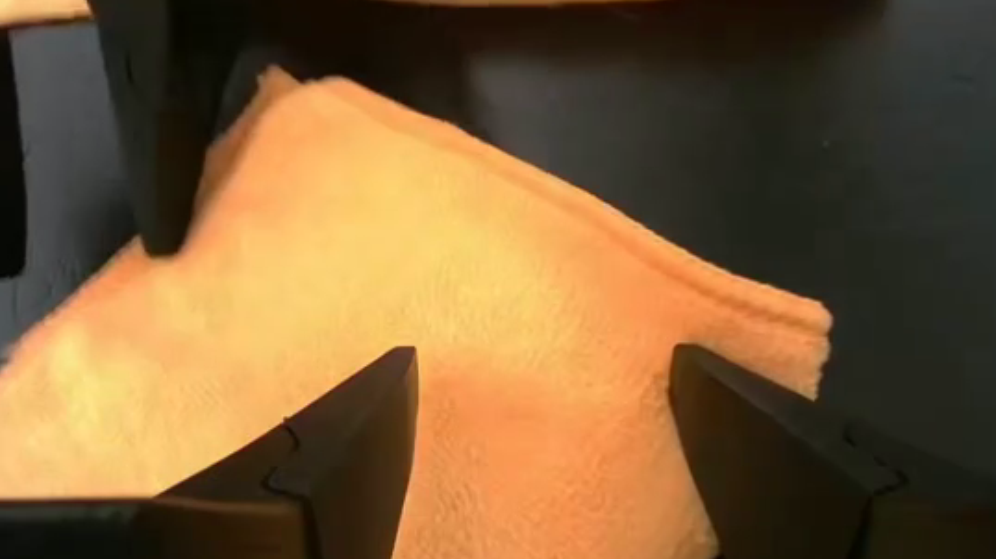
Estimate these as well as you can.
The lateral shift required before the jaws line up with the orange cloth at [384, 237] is 3.7 centimetres left.
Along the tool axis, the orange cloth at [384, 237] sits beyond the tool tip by 4.4 centimetres.
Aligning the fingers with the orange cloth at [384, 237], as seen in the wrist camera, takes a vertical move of 1.3 centimetres up.
